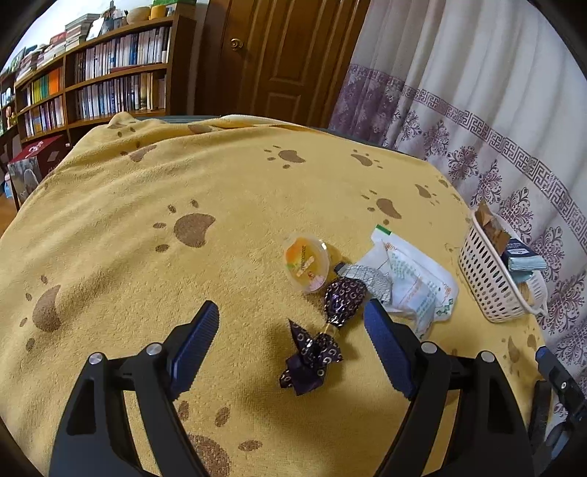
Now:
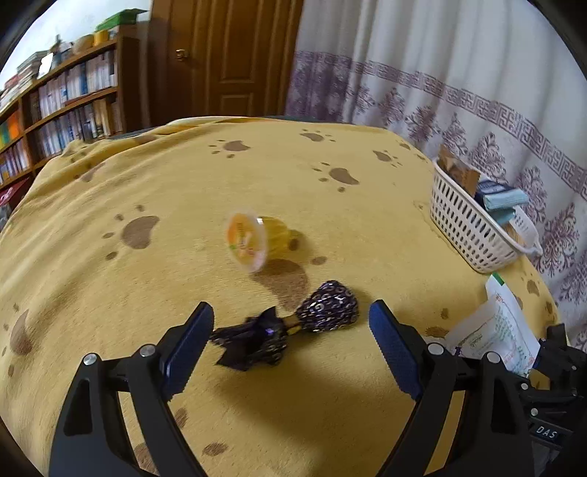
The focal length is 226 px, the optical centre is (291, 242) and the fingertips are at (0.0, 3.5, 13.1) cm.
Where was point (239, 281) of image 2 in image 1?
[292, 298]
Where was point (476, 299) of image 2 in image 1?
[482, 344]
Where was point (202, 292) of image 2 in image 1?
[257, 302]
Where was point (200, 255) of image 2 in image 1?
[256, 265]
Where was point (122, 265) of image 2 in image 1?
[173, 261]
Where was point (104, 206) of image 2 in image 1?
[154, 193]
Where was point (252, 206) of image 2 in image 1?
[306, 225]
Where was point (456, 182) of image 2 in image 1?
[488, 238]
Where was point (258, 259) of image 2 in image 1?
[316, 282]
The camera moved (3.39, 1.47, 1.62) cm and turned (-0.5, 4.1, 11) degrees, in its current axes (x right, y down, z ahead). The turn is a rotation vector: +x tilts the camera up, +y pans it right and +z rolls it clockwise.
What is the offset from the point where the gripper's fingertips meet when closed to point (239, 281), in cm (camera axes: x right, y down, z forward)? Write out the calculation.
Match in image 1: (292, 298)
Lens distortion: small
Corrected for the turn = (292, 298) rotated by (0.5, -4.1, -11) degrees = (286, 296)
Shift in x = 286 - 239 = 47 px
Pixels from centre = 286 - 291 = -5 px
Depth = (focal length * move right - pixels from centre * move ahead) / shift = (226 * 3.39 - (-5) * 1.62) / 47 = (766.14 - (-8.1)) / 47 = 774.24 / 47 = 16.5 cm
Right of the camera ≈ -3.9 cm
Down from the camera ≈ 3.0 cm
From the fingertips = (right, down, depth) - fingertips = (-3.9, 3.0, 16.5) - (0.0, 3.5, 13.1) = (-3.9, -0.5, 3.4) cm
Between the fingers? no
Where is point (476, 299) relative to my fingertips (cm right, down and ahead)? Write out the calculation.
Match in image 1: (482, 344)
Lens distortion: too large to triangulate
Estimated depth ≈ 17.2 cm
Right of the camera ≈ 19.5 cm
Down from the camera ≈ 6.0 cm
From the fingertips = (right, down, depth) - fingertips = (19.5, 6.0, 17.2) - (0.0, 3.5, 13.1) = (19.5, 2.5, 4.1) cm
Between the fingers? no
